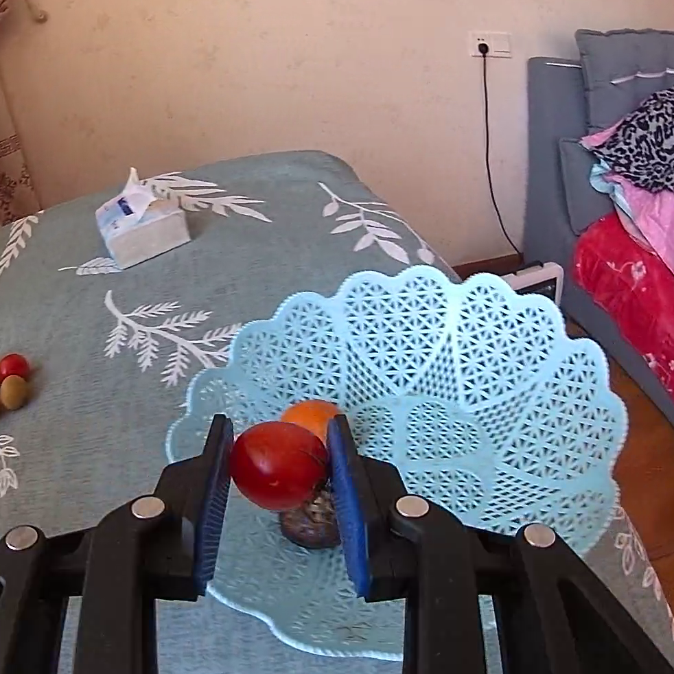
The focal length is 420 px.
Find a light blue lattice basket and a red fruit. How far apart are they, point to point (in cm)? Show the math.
Light blue lattice basket: at (465, 386), depth ≈ 23.3 cm
Red fruit: at (279, 462), depth ≈ 10.7 cm
Difference across the image ≈ 11.3 cm
Depth difference = 23.3 - 10.7 = 12.6 cm
Distance = √(difference across the image² + depth difference²) = √(11.3² + 12.6²) = 16.9 cm
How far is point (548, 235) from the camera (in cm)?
131.4
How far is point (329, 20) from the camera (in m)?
1.006
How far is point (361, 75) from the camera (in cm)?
111.4
